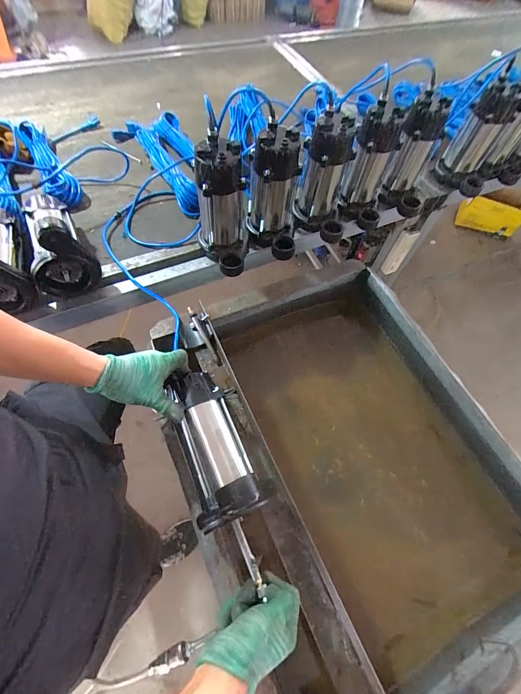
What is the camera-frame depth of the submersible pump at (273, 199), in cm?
69.7
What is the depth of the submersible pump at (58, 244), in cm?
68.0
